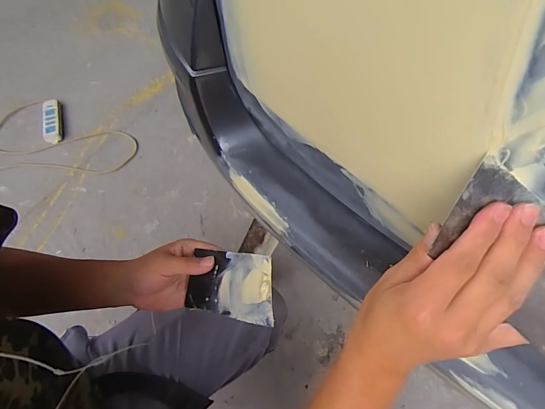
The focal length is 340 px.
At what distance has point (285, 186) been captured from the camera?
44.5 cm

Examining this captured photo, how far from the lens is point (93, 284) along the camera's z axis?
43.0cm

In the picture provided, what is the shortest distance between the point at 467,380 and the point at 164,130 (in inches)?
44.85

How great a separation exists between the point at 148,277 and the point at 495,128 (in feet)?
1.158

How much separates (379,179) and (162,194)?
2.989 ft

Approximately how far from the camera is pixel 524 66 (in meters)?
0.180

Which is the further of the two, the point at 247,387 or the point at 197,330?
the point at 247,387

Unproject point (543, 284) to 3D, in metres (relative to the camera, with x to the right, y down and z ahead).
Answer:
(0.184, 0.054, 0.234)

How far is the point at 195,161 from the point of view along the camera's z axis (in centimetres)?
114.9

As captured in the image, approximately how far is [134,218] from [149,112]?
1.370 feet

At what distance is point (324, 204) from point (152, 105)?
1039 mm

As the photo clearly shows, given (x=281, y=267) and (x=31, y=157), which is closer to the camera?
(x=281, y=267)

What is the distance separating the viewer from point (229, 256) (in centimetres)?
37.9

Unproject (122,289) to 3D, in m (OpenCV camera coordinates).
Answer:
(-0.181, 0.102, 0.415)

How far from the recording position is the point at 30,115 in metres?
1.263

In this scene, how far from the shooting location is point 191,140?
3.941 feet

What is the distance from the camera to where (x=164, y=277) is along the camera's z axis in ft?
1.282

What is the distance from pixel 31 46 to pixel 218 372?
157.5cm

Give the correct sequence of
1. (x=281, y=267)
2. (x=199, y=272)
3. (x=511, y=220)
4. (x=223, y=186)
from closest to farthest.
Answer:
(x=511, y=220) → (x=199, y=272) → (x=281, y=267) → (x=223, y=186)

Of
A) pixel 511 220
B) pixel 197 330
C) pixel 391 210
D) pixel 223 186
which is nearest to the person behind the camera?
pixel 511 220

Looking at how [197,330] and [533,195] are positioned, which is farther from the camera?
[197,330]

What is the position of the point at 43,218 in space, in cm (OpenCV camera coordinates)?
(-70.2, 4.2, 105.2)

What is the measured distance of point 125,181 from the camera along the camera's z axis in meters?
1.126
